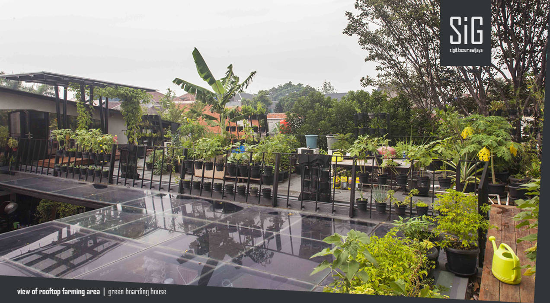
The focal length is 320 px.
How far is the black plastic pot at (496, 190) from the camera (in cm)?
526.6
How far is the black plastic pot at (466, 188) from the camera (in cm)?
516.0
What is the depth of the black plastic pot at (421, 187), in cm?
520.3
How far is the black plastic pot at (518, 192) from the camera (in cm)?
475.4
